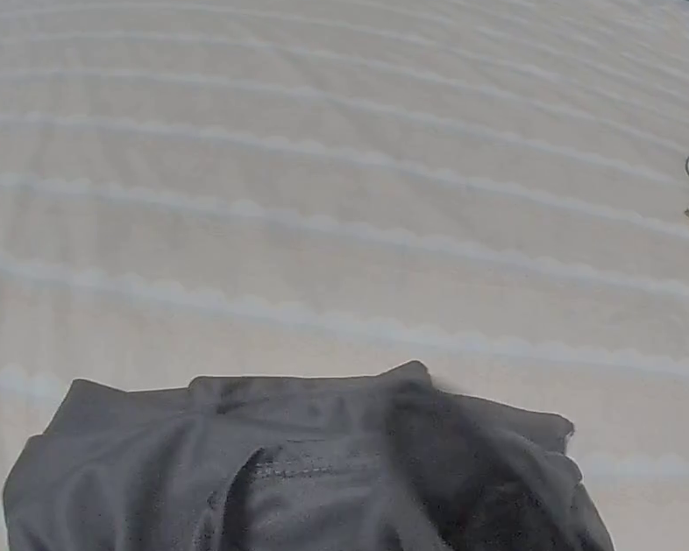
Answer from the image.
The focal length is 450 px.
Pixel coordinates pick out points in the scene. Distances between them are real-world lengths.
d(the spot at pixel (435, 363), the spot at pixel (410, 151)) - 20.0 cm
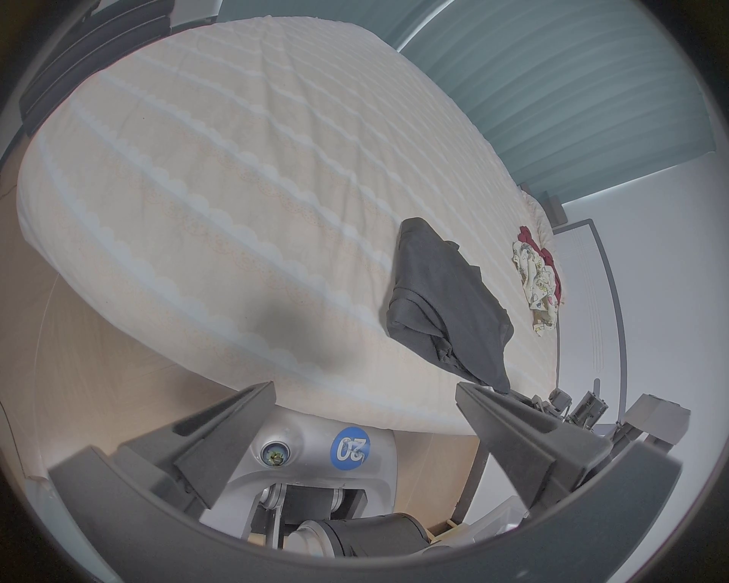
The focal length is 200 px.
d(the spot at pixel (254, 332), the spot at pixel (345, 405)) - 12.0 cm
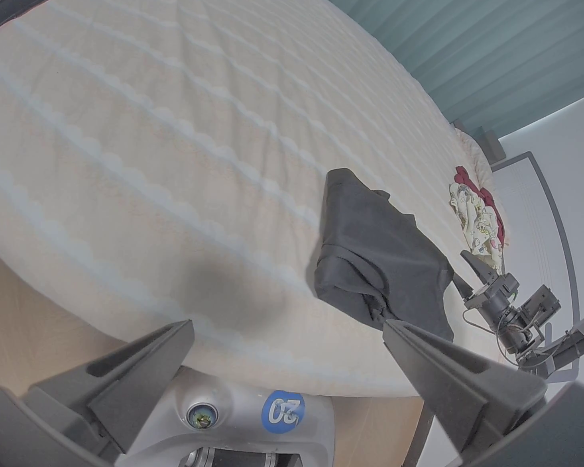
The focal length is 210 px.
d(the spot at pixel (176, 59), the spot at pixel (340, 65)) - 40.2 cm
